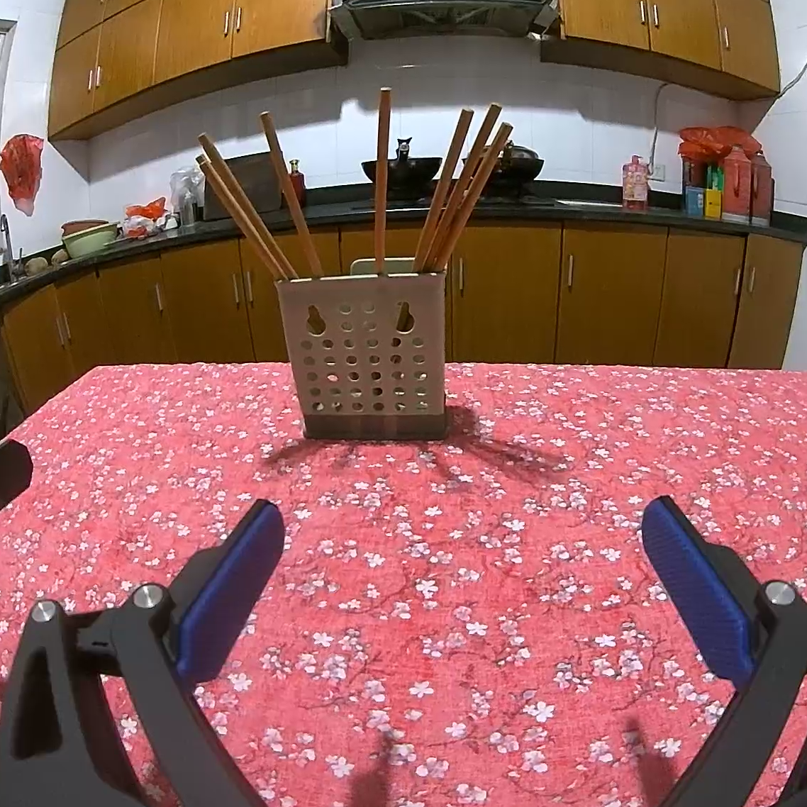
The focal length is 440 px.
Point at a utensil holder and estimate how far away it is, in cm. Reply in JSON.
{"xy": [369, 379], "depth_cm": 34.9}
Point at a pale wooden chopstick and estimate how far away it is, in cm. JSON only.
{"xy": [444, 187], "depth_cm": 25.9}
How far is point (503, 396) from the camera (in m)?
0.445
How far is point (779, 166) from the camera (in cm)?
148.6
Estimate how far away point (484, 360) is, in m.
1.604
